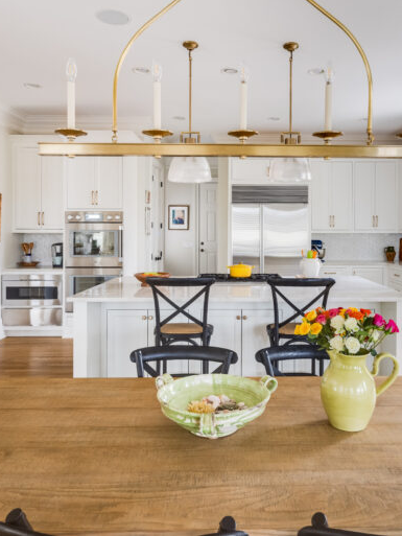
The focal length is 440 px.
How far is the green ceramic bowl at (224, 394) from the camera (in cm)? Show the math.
Endpoints: (155, 385), (278, 385)
Actual size ≈ 39.5 cm
Size in the image = 278 - 155 = 123 px
Distance = focal length × actual size / size in the image = 440 × 39.5 / 123 = 141.3 cm
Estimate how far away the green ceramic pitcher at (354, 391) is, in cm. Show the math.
Endpoints: (358, 355), (358, 432)
Actual size ≈ 23.2 cm
Size in the image = 432 - 355 = 77 px
Distance = focal length × actual size / size in the image = 440 × 23.2 / 77 = 132.6 cm
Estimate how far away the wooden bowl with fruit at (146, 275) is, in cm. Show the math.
Endpoints: (134, 276), (170, 275)
Actual size ≈ 27.9 cm
Size in the image = √((170 - 134)² + (276 - 275)²) = 36 px
Distance = focal length × actual size / size in the image = 440 × 27.9 / 36 = 341.0 cm
